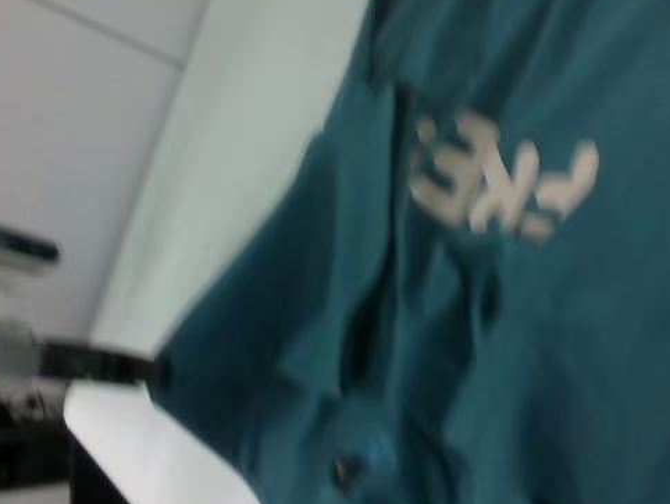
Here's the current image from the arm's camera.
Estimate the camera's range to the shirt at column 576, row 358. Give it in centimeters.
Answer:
I'd say 31.8 cm.
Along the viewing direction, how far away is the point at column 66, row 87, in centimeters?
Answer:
I'd say 91.1 cm.
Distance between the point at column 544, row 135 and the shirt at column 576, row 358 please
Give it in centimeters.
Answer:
Roughly 11.3 cm in a straight line.
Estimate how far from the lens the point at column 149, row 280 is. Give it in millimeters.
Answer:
The depth is 827 mm.
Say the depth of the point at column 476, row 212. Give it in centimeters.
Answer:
Around 41.0 cm.
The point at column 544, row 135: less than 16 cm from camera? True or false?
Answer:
False
